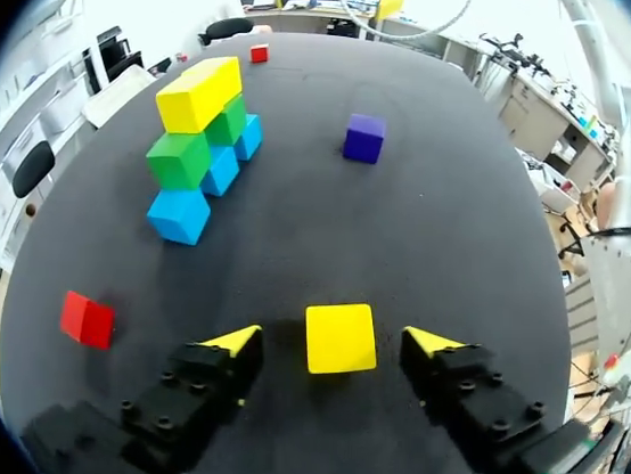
in the picture how much farther away the purple cube seen at (365, 136) is than the loose yellow cube seen at (339, 336)
In meters, please. No need to be exact.
0.08 m.

What is the Euclidean distance between the purple cube seen at (365, 136) and the loose yellow cube seen at (339, 336)? In meters, please. No need to be exact.
0.15 m.

Compared with the spot at (243, 124), is the spot at (394, 127) farther from the camera?
Yes.

